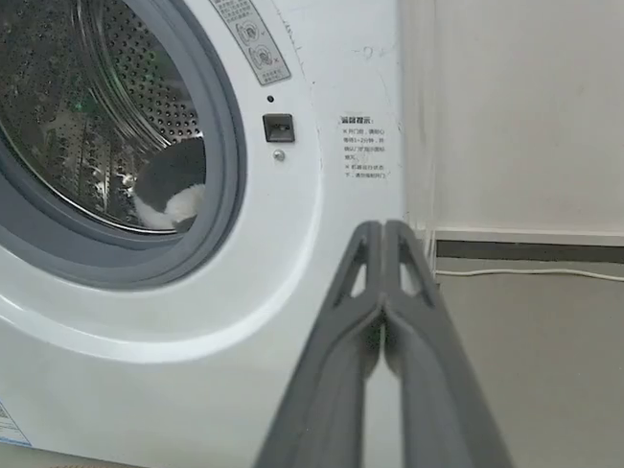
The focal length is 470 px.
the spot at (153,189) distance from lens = 0.627m
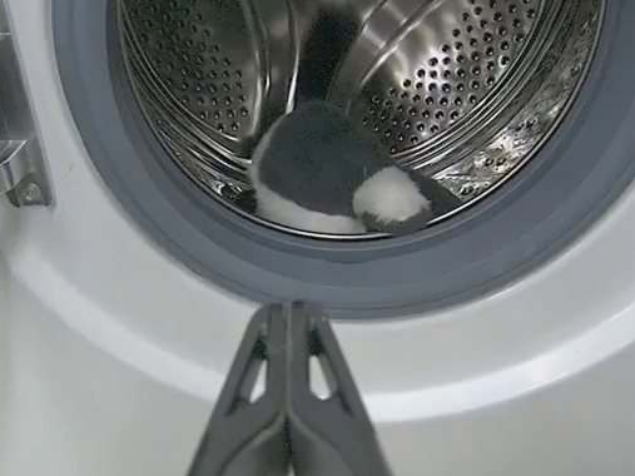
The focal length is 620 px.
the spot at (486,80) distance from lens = 0.708m
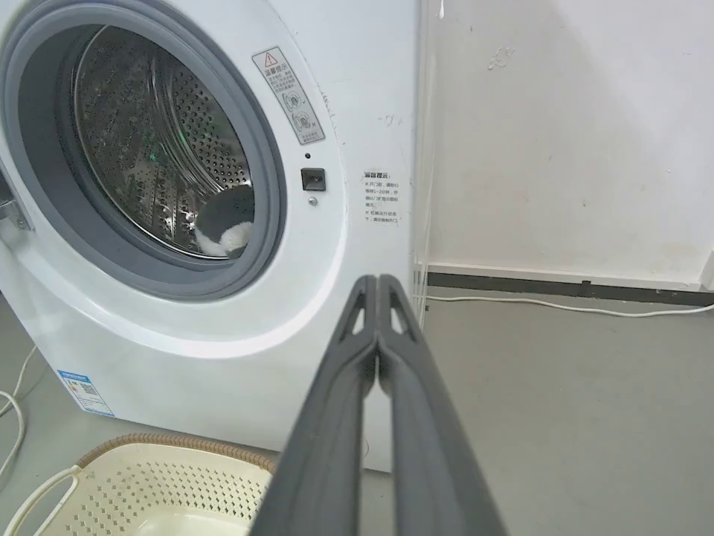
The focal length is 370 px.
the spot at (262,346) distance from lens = 0.461m
